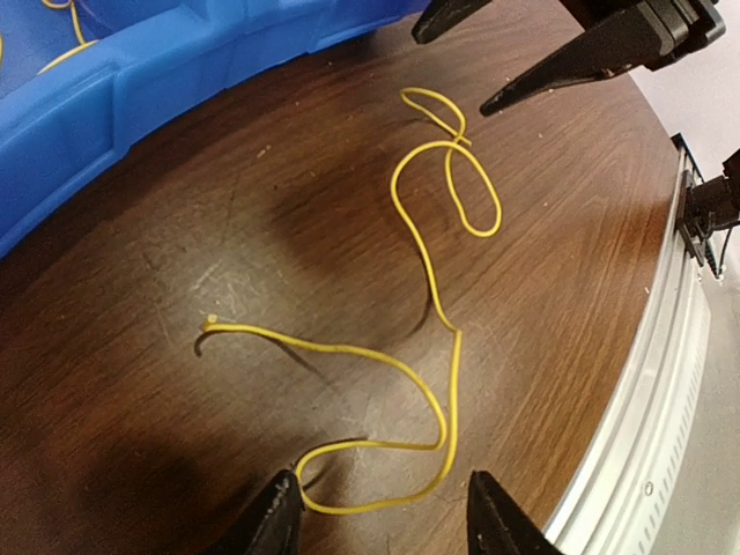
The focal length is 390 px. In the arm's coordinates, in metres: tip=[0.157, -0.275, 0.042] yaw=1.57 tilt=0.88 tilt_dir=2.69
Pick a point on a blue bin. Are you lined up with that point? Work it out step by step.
Blue bin: at (165, 54)
Going straight down, the gripper lands at: (337, 475)
Gap right in the picture ≈ -0.074 m
Gap up in the picture ≈ 0.098 m
Picture right, in the arm's axes = (cos(yaw), sin(yaw)) = (cos(1.57), sin(1.57)) = (0.001, 1.000)
Picture up, in the arm's axes = (-sin(yaw), cos(yaw)) = (-1.000, 0.001)
Move = gap right · picture right + gap up · picture up = -0.074 · (0.001, 1.000) + 0.098 · (-1.000, 0.001) = (-0.098, -0.074) m
New position = tip + move = (0.157, -0.275) + (-0.098, -0.074) = (0.059, -0.349) m
Length of the move = √((-0.098)² + (-0.074)²) = 0.123 m
Lined up (within 0.02 m)? 0.123 ≥ 0.02, so no
